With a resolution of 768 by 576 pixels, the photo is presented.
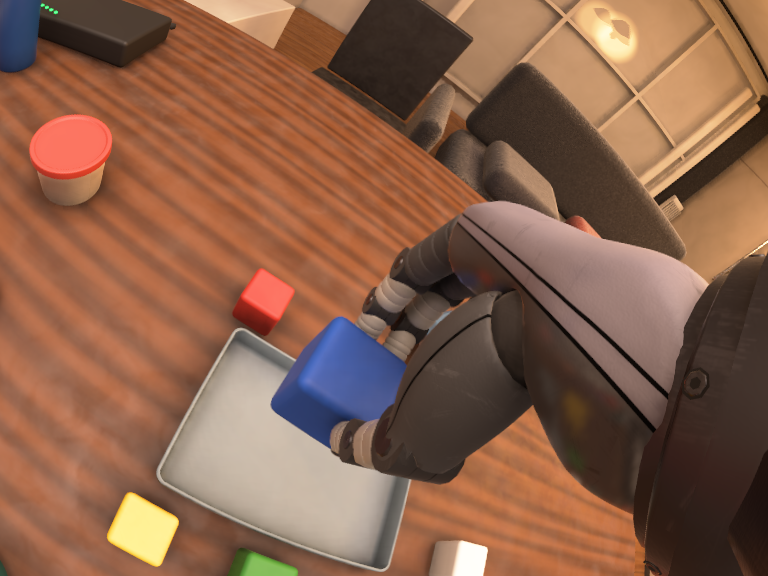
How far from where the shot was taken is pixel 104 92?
39.5 centimetres

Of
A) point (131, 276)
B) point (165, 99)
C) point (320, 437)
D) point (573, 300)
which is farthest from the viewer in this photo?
point (165, 99)

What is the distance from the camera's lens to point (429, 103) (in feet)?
6.208

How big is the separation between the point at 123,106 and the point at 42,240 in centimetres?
24.5

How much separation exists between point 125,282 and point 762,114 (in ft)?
14.784

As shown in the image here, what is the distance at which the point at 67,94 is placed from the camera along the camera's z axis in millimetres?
355

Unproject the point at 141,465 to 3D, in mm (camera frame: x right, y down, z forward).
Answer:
(-199, 146, 247)

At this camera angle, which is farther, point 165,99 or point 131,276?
point 165,99

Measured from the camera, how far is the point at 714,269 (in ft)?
7.841

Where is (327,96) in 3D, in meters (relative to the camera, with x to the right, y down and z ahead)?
(-0.114, -0.386, 0.700)

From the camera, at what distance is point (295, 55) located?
7.434 ft

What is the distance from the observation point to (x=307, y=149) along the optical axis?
0.574 metres

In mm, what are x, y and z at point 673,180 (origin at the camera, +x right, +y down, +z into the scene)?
(2852, -1059, 2913)

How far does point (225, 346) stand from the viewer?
12.48 inches

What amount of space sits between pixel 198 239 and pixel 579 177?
2.447 metres

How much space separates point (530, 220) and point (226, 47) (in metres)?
0.772

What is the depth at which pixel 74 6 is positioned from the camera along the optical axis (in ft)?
1.200

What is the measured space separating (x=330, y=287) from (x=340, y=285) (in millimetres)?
15

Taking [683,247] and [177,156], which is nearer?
[177,156]

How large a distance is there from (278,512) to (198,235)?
0.298 m

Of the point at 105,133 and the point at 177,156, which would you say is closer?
the point at 105,133

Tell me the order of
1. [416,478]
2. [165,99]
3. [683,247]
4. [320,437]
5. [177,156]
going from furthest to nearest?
[683,247], [165,99], [177,156], [320,437], [416,478]

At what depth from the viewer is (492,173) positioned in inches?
71.15
